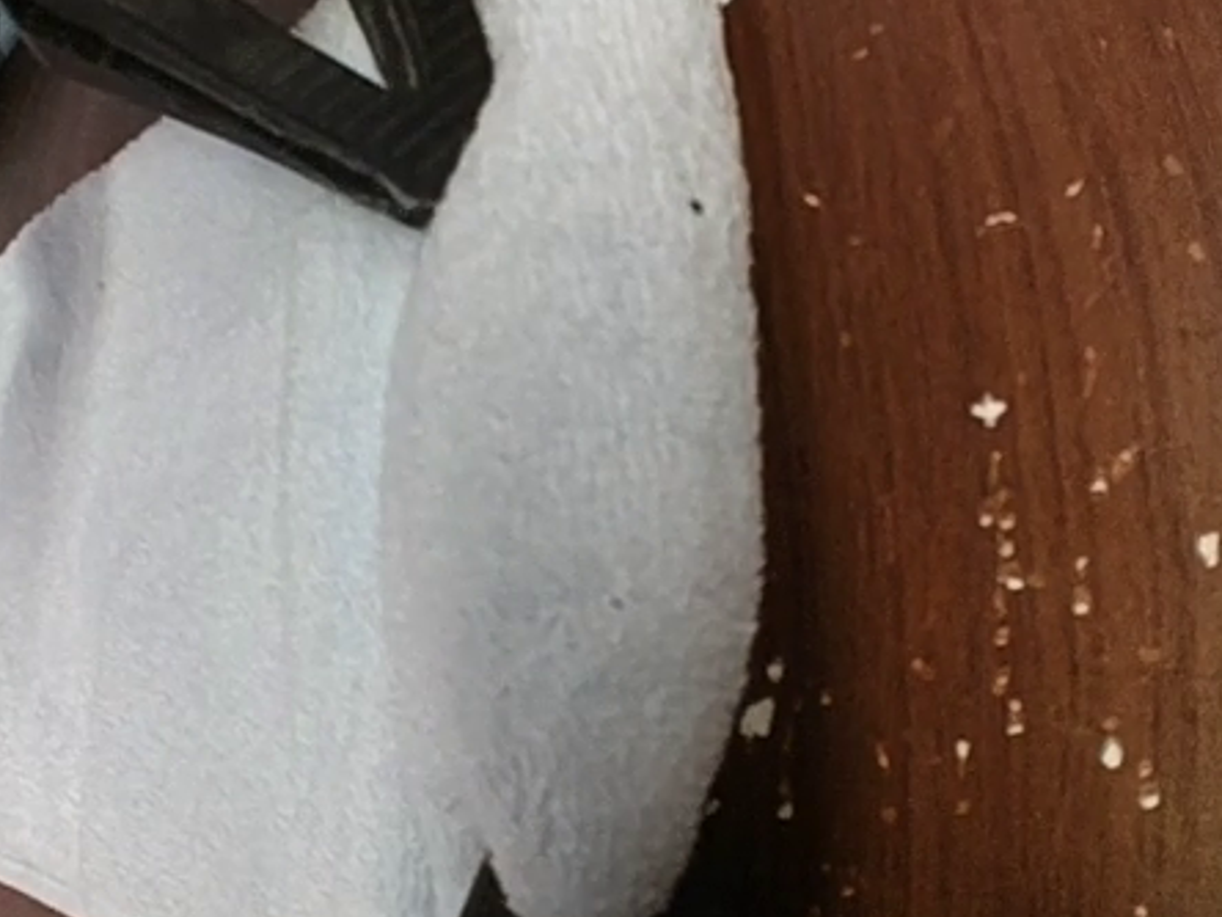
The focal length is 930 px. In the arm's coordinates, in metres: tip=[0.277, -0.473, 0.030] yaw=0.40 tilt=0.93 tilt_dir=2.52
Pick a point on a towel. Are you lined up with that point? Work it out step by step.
Towel: at (350, 543)
Going straight down, the gripper lands at: (660, 852)
Offset right in the image ≈ -0.042 m
Offset up in the image ≈ 0.040 m
Image right, in the arm's axes = (cos(yaw), sin(yaw)) = (cos(0.40), sin(0.40)) = (0.921, 0.389)
Image up, in the arm's axes = (-sin(yaw), cos(yaw)) = (-0.389, 0.921)
Move = offset right * image right + offset up * image up = -0.042 * (0.921, 0.389) + 0.040 * (-0.389, 0.921) = (-0.054, 0.021) m
Goal = tip + move = (0.277, -0.473) + (-0.054, 0.021) = (0.223, -0.452) m
Length of the move = sqrt((-0.054)^2 + 0.021^2) = 0.058 m
Lined up (within 0.02 m)? 0.058 >= 0.02, so no
